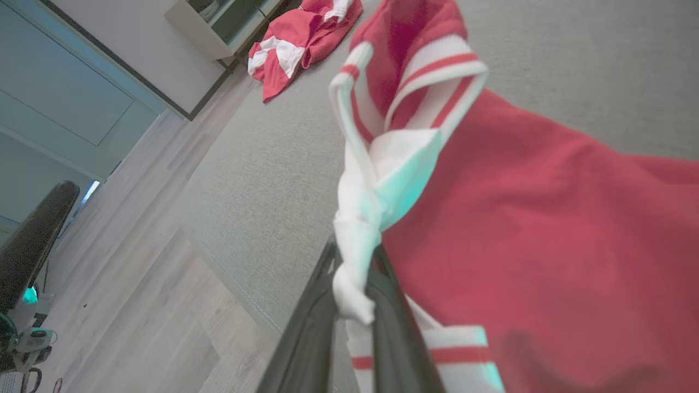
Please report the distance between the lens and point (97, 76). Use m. 1.971 metres
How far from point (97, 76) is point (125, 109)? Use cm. 28.9 centimetres
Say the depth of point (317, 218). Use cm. 24.1 centimetres
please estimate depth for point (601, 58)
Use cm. 15.7 centimetres
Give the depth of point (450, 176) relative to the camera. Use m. 0.154 metres
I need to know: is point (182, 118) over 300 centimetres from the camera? nope
